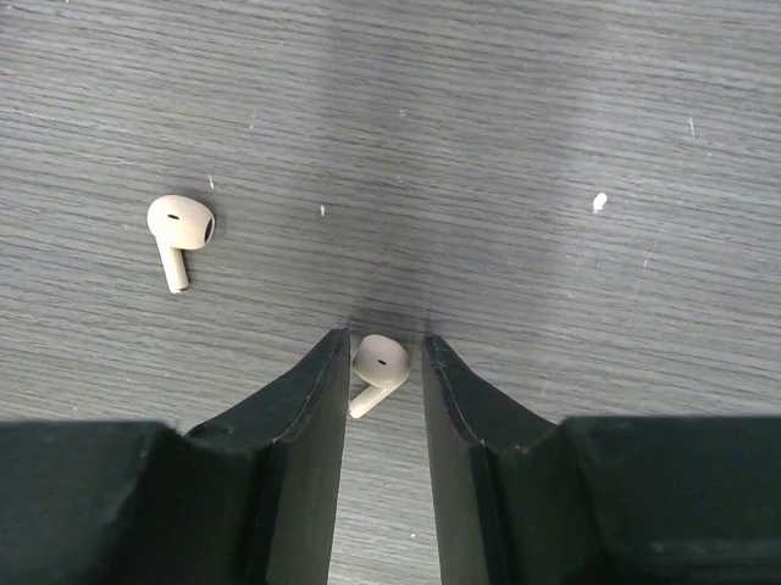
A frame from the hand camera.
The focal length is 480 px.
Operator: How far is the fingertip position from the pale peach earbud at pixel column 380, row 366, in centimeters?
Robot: about 0.5 cm
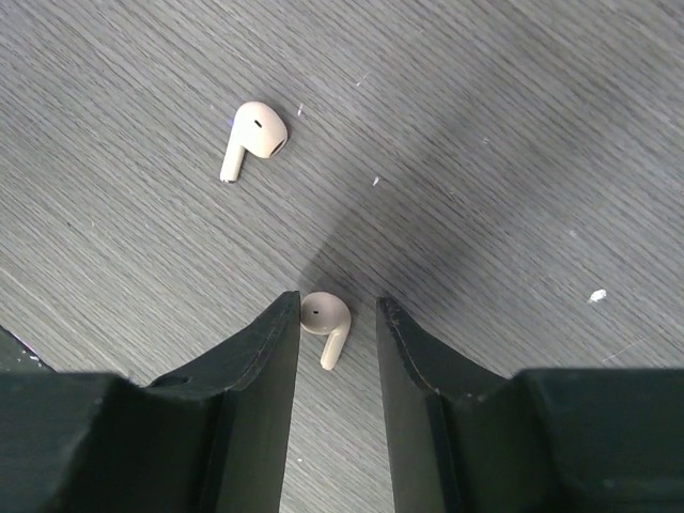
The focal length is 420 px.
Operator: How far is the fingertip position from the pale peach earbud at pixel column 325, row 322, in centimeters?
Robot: about 0.7 cm
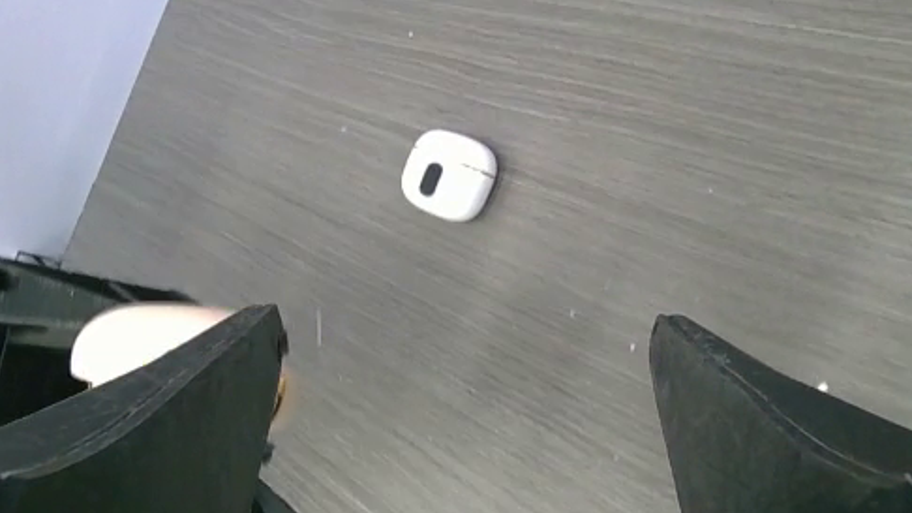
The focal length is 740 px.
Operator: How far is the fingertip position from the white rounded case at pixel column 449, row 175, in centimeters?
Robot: about 23.8 cm
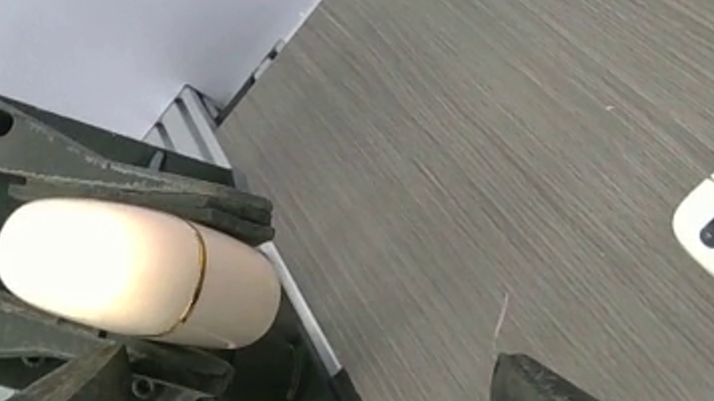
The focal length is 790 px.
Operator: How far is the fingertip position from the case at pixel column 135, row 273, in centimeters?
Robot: about 3.8 cm
